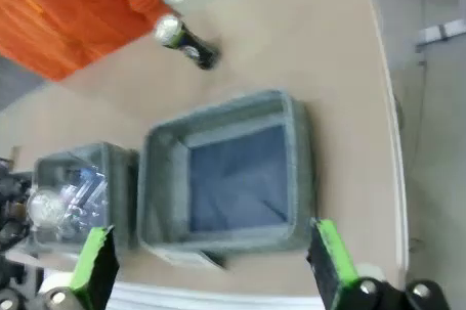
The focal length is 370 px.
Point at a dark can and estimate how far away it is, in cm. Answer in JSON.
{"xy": [172, 34], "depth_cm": 63.1}
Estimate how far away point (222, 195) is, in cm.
60.9
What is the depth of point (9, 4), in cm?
89.2
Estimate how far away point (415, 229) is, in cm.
110.9
